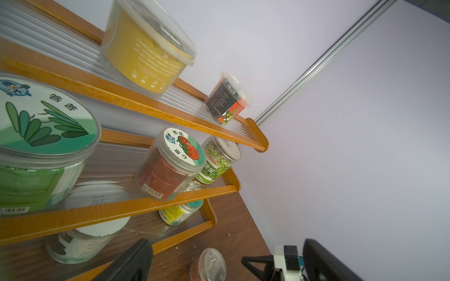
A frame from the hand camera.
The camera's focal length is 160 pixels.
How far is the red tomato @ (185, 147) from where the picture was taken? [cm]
Looks like 24.5 centimetres.
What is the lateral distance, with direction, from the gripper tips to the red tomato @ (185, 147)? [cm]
Maybe 6.2 centimetres left.
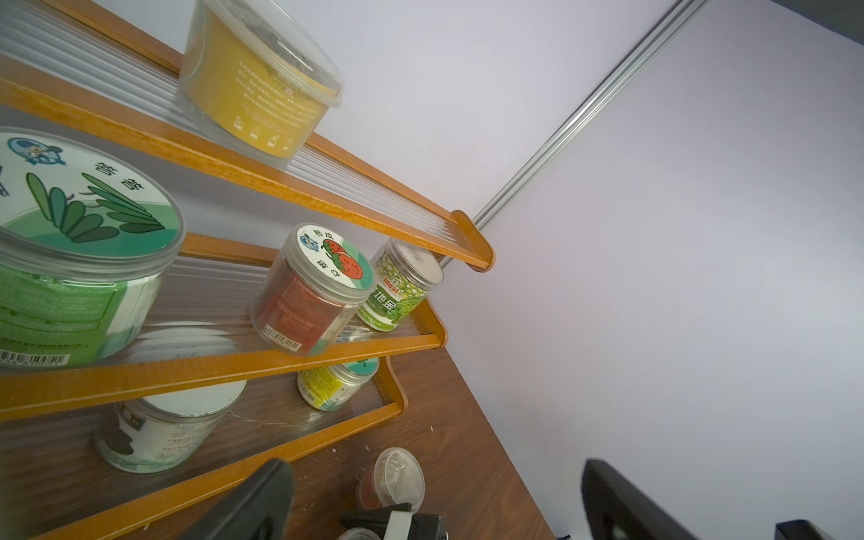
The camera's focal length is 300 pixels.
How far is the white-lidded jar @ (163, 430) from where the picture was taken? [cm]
Looks like 23.4 centimetres.
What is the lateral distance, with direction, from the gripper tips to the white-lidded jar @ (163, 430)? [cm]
Maybe 20.8 centimetres left.
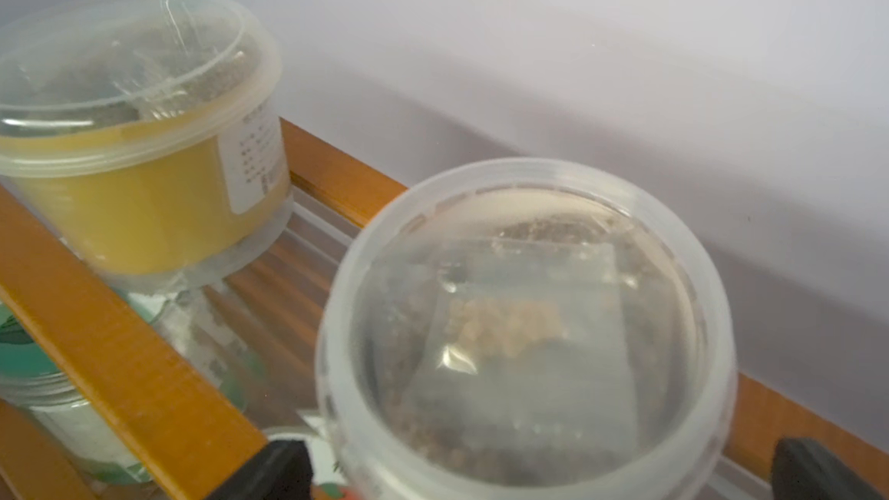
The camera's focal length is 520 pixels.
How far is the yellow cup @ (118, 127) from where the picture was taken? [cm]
Looks like 12.9 centimetres.
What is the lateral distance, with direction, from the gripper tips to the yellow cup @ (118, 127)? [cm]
Maybe 10.2 centimetres left.
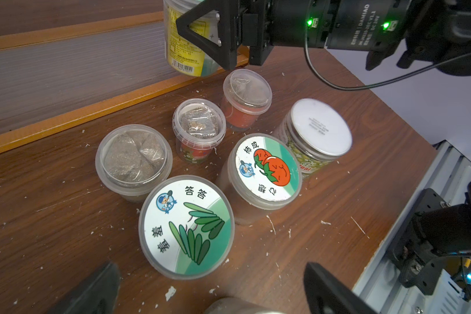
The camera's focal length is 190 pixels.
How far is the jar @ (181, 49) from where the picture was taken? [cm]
Looks like 26.1 centimetres.
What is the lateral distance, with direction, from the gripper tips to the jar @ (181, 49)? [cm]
Maybe 3.6 centimetres left.
